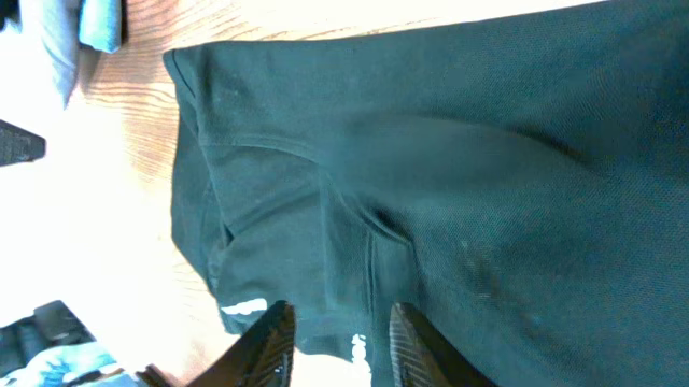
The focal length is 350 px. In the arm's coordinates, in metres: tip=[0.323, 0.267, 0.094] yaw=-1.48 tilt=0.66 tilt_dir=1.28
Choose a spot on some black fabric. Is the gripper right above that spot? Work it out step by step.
Black fabric: pixel (452, 161)
Going straight down, the gripper lands at: (460, 228)
Error right in the picture ≈ -0.002 m
Error up in the picture ≈ 0.035 m
Picture right, in the arm's axes = (cos(yaw), sin(yaw)) = (cos(-1.48), sin(-1.48)) = (0.091, -0.996)
Picture up, in the arm's axes = (-sin(yaw), cos(yaw)) = (0.996, 0.091)
Move = error right × picture right + error up × picture up = -0.002 × (0.091, -0.996) + 0.035 × (0.996, 0.091) = (0.035, 0.005) m
New position = tip + move = (0.323, 0.267) + (0.035, 0.005) = (0.358, 0.272) m
Distance to move = √(0.035² + 0.005²) = 0.035 m
Lined up (within 0.02 m)? 0.035 ≥ 0.02, so no
